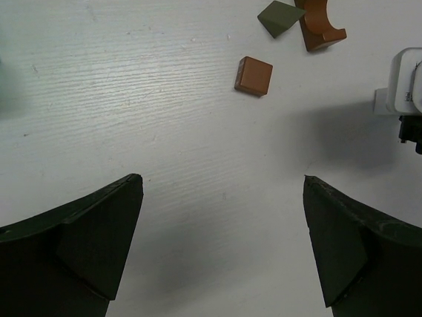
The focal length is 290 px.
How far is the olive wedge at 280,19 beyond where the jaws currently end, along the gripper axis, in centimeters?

approximately 19.1 cm

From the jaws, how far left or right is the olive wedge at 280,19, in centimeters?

right by 5.1 cm

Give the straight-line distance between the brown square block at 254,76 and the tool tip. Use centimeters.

approximately 15.3 cm

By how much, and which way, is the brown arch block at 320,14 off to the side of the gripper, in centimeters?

right by 9.6 cm

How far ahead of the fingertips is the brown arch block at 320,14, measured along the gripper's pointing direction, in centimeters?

approximately 21.6 cm

